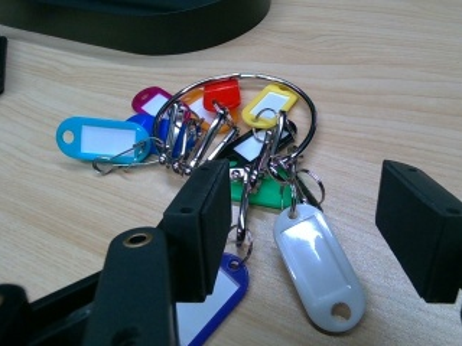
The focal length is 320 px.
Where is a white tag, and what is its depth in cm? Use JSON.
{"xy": [329, 290], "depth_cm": 11.3}
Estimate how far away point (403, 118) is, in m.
0.175
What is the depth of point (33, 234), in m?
0.143
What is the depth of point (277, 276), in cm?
12.4
